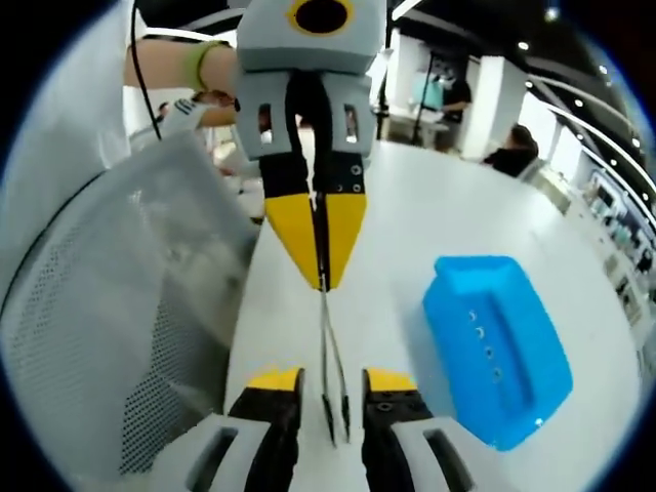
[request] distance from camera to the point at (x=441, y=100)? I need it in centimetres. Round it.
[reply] 120
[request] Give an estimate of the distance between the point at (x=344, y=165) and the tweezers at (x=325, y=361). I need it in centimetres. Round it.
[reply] 14
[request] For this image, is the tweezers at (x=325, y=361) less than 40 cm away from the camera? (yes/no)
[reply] Yes
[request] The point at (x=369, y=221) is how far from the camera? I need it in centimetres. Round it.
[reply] 29
